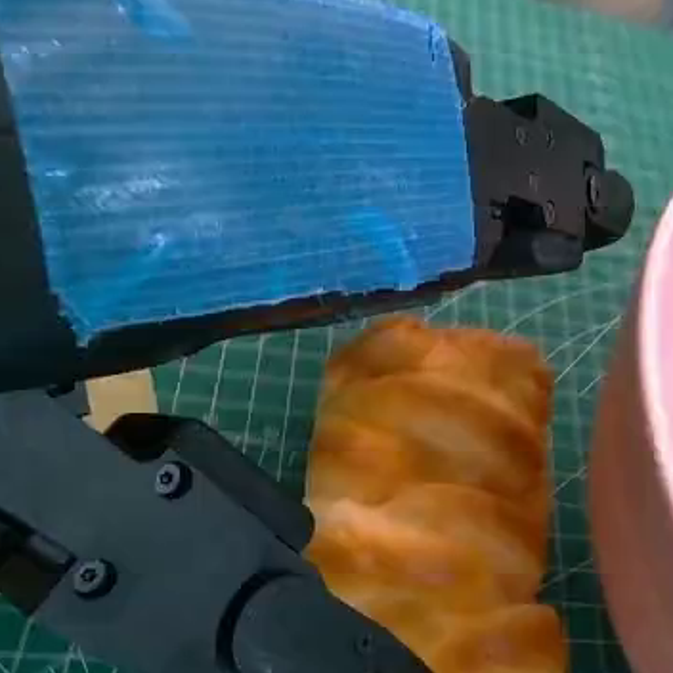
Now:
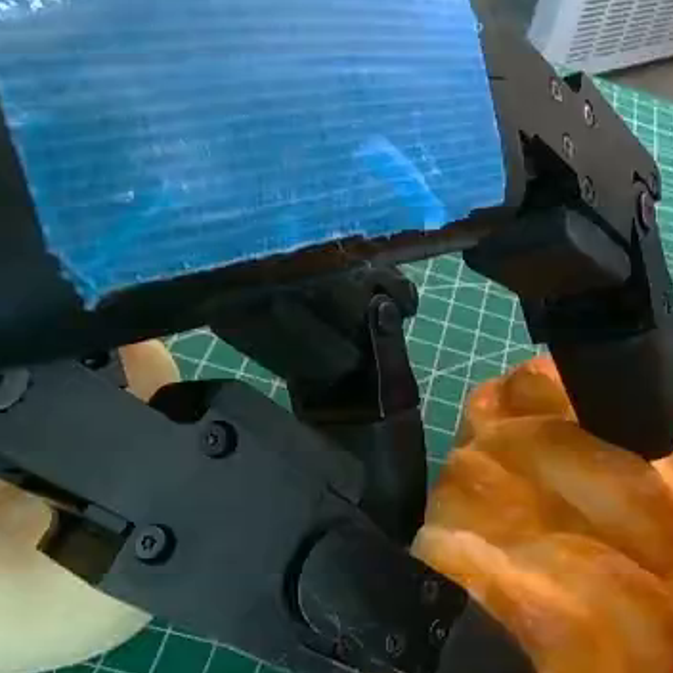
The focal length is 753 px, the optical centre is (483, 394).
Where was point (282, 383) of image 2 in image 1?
hidden
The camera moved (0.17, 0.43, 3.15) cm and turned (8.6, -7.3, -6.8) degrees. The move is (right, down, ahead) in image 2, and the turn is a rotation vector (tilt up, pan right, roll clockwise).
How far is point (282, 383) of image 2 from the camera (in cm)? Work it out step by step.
In image 1: hidden, so can't triangulate
Depth by eye ≈ 19.5 cm
